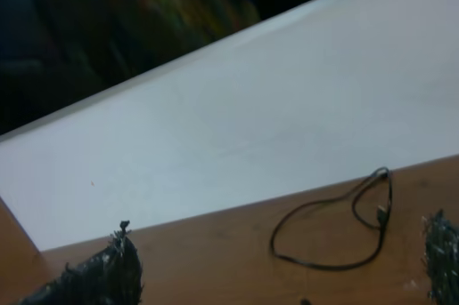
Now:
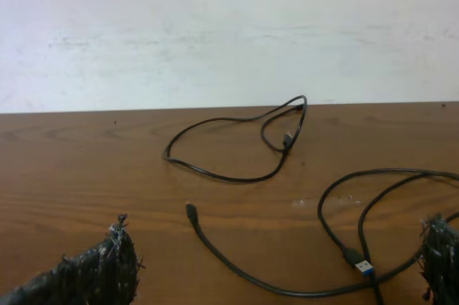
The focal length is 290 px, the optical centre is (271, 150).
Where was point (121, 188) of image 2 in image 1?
[240, 288]
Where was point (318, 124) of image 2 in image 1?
[407, 190]
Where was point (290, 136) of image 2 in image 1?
[383, 210]
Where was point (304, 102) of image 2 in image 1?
[387, 171]
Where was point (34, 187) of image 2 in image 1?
[173, 295]
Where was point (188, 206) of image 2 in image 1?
[303, 302]
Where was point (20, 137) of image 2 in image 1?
[155, 249]
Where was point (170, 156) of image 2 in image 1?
[275, 252]
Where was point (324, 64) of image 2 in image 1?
[398, 130]
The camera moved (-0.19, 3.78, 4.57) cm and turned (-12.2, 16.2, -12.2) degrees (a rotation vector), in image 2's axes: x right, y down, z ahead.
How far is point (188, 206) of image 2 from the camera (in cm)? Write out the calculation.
In image 1: (303, 302)
Lens distortion: small
Without the rotation = (303, 302) rotated by (12.2, -16.2, 12.2) degrees = (197, 227)
Shift in y = 227 − 206 = 21 px
Pixels from centre = 227 − 150 = 77 px
Depth = (focal length × move down − pixels from centre × move ahead) ÷ shift = (290 × 3.78 − 77 × 4.57) ÷ 21 = (1096.2 − 351.89) ÷ 21 = 744.31 ÷ 21 = 35.4 cm
